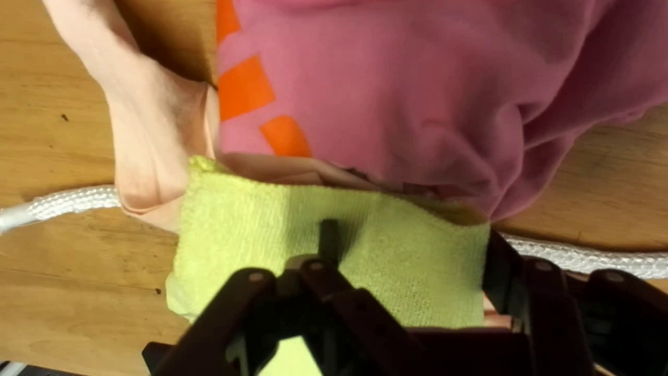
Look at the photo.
[request] How far apart are the yellow cloth towel at (235,224) and the peach fabric t-shirt at (149,125) in real space, point to point? Roughly is fine.
[reply] They're about 65 mm apart.
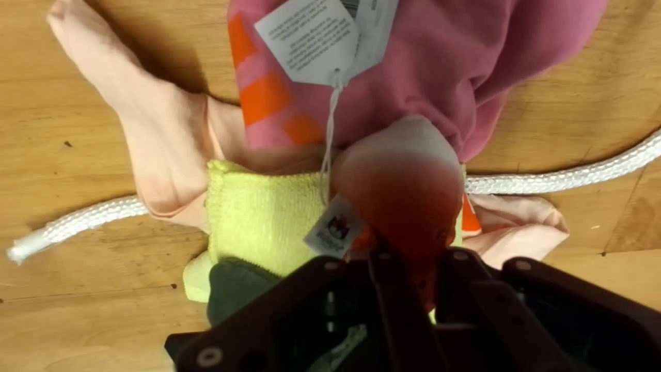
[request] How far apart are the pink t-shirt at (439,57) and the paper tag at (312,44) in real space, point to point? Roughly is fine.
[reply] They're about 54 mm apart.
